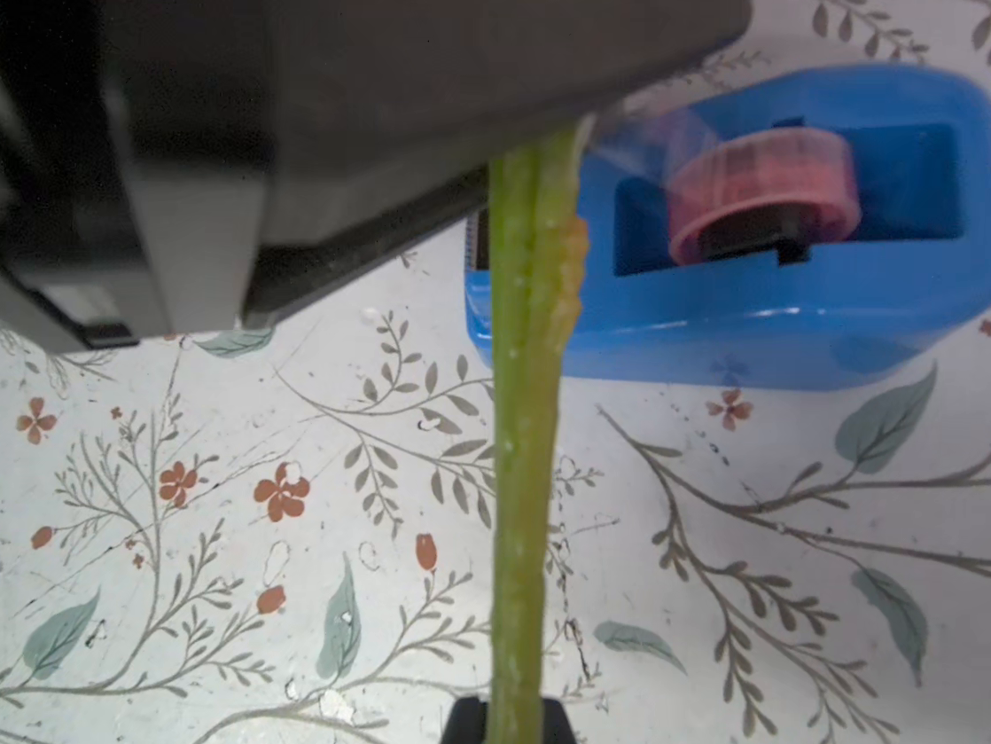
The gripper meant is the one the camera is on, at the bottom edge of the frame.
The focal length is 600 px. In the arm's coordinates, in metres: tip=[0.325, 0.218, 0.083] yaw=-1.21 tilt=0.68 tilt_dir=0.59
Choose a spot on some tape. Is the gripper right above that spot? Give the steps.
Tape: at (762, 188)
Going straight down, the gripper lands at: (558, 650)
Offset right in the image ≈ 0.045 m
Offset up in the image ≈ 0.087 m
Image right, in the arm's axes = (cos(yaw), sin(yaw)) = (cos(-1.21), sin(-1.21)) = (0.353, -0.936)
Image up, in the arm's axes = (-sin(yaw), cos(yaw)) = (0.936, 0.353)
Move = offset right · image right + offset up · image up = 0.045 · (0.353, -0.936) + 0.087 · (0.936, 0.353) = (0.097, -0.011) m
Target = tip + move = (0.325, 0.218) + (0.097, -0.011) = (0.422, 0.207) m
Distance to move = √(0.097² + (-0.011)²) = 0.098 m
Lined up (within 0.02 m)? 0.098 ≥ 0.02, so no
